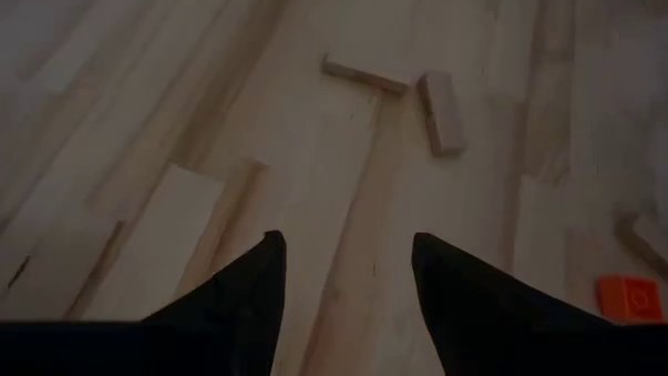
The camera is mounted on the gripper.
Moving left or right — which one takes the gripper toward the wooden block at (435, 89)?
Right

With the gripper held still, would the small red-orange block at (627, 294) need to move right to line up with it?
Nope

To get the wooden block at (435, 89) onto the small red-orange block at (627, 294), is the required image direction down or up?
Down

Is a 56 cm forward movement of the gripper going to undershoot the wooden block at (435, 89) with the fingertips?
Nope

